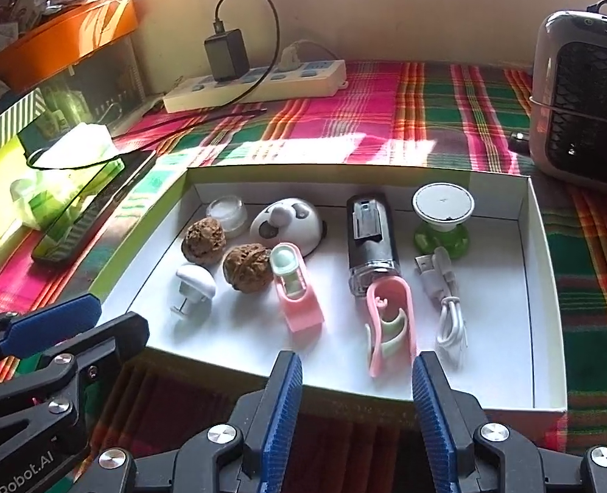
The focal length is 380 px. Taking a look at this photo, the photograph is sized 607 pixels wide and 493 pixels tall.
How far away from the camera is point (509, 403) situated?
0.446 feet

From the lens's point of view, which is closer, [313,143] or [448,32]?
[313,143]

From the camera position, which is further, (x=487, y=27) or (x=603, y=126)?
(x=487, y=27)

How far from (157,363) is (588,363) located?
21.3 centimetres

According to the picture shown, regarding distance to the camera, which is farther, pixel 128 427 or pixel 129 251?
pixel 129 251

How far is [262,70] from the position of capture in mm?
473

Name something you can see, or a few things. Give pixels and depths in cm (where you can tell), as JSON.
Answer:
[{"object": "round white-and-green stand", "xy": [444, 216], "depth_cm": 18.5}, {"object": "white cable", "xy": [446, 313]}, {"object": "white mushroom-shaped knob", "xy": [195, 283], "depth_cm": 20.1}, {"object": "shallow white box", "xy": [543, 297], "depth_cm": 14.6}]

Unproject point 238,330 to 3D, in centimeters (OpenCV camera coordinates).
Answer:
(-3.6, 4.5, 19.9)

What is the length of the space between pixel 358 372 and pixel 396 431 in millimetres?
34

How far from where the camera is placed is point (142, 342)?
0.490 feet

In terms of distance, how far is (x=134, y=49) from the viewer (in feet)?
1.86

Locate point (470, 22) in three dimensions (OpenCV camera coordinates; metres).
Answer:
(0.216, -0.314, 0.412)

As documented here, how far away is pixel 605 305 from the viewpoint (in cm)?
15.6

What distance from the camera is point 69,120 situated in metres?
0.48

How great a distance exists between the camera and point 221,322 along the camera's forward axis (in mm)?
204

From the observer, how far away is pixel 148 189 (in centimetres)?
33.8

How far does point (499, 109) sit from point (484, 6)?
18.9 centimetres
